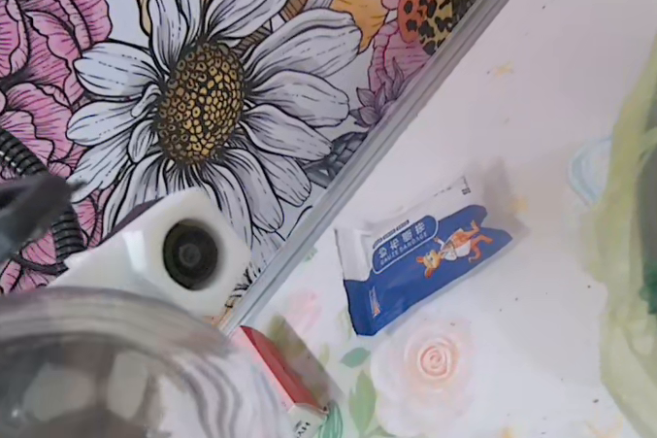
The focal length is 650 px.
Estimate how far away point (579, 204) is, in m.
0.48
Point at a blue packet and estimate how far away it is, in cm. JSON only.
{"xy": [402, 259], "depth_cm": 50.3}
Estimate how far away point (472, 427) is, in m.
0.46
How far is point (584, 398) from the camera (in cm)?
42.7
